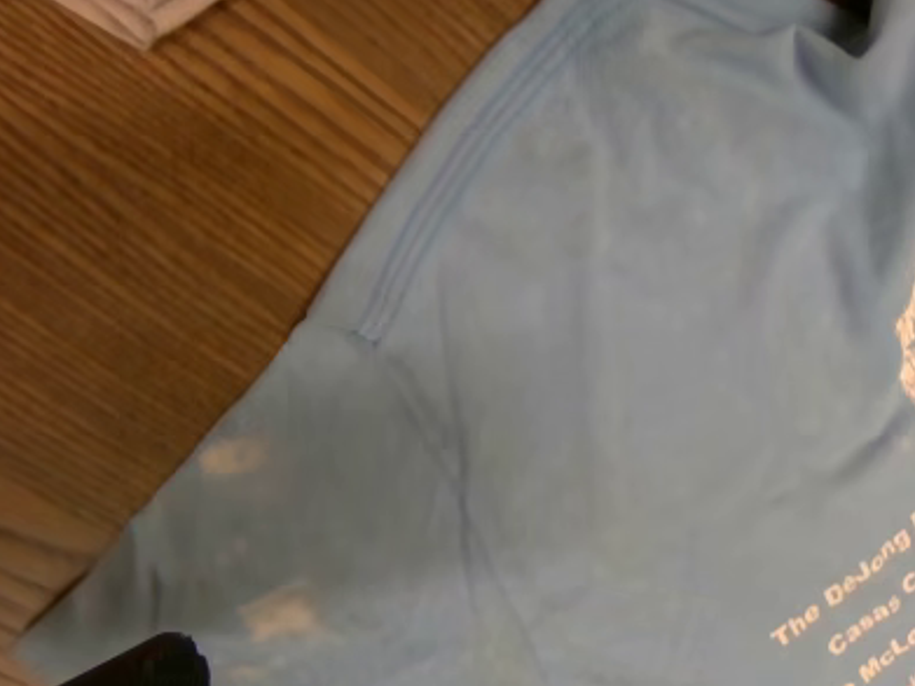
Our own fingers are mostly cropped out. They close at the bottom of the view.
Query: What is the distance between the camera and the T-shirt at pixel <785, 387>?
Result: Estimated at 27.3 centimeters.
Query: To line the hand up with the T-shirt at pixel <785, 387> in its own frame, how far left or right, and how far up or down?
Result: The gripper should go 7.8 centimeters right and 4.1 centimeters down.
